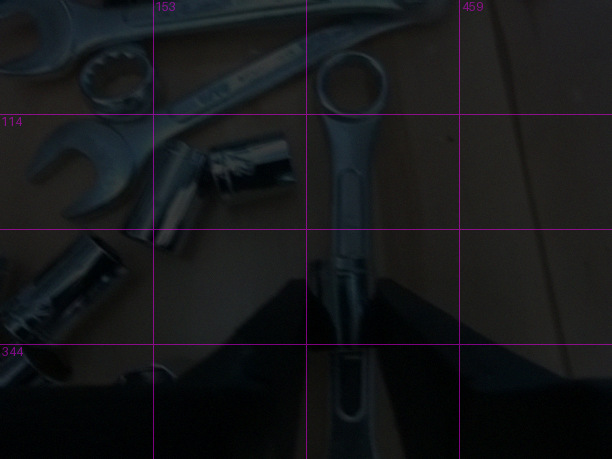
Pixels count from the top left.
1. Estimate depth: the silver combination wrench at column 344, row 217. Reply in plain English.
It's 0.110 m away.
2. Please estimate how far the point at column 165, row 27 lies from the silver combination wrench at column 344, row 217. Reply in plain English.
Approximately 0.078 m.
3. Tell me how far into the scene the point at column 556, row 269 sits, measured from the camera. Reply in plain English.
The depth is 0.114 m.
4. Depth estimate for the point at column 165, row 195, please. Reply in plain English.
0.106 m.
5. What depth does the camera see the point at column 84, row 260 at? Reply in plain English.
Around 0.099 m.
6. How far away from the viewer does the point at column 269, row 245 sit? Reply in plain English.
Roughly 0.115 m.
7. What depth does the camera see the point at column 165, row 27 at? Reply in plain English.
Somewhere near 0.122 m.
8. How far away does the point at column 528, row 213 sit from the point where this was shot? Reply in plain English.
Approximately 0.118 m.
